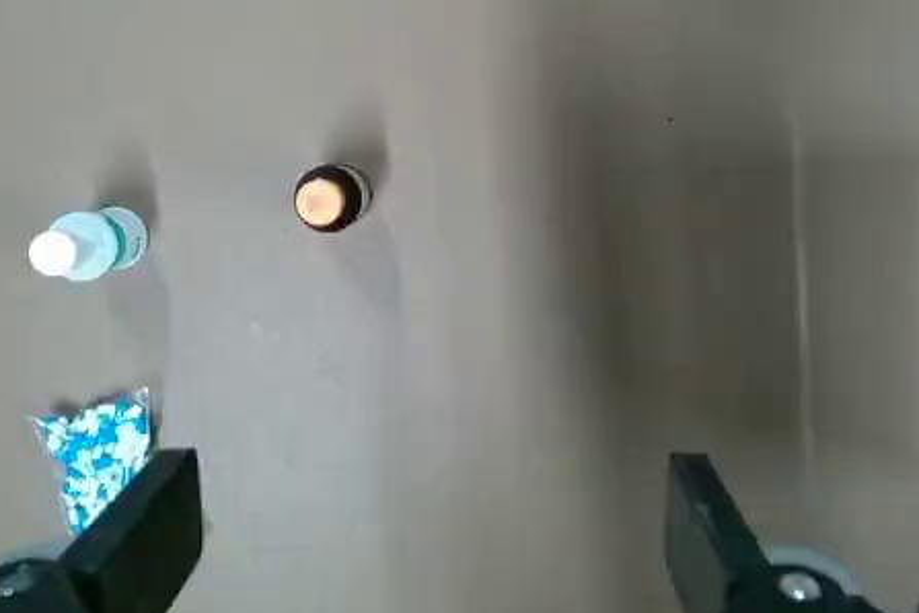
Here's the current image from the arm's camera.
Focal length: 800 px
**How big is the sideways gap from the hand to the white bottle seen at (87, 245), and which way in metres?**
Measured left/right from the fingertips, the white bottle seen at (87, 245) sits 0.253 m left.

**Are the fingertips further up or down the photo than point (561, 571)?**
The fingertips are further up in the photo.

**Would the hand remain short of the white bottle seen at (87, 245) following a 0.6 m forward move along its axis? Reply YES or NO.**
NO.

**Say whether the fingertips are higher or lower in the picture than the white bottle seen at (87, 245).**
The fingertips are lower in the picture.

